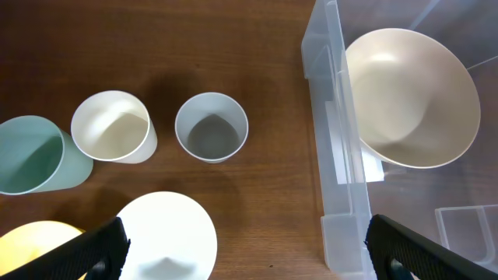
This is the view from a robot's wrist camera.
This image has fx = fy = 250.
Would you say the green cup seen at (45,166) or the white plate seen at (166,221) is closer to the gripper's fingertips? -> the white plate
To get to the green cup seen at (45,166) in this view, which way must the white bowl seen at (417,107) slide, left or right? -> left
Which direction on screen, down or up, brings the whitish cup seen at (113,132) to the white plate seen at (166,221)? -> down
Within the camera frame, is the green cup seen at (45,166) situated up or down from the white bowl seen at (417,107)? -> down
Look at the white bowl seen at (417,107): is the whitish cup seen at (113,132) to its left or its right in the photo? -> left
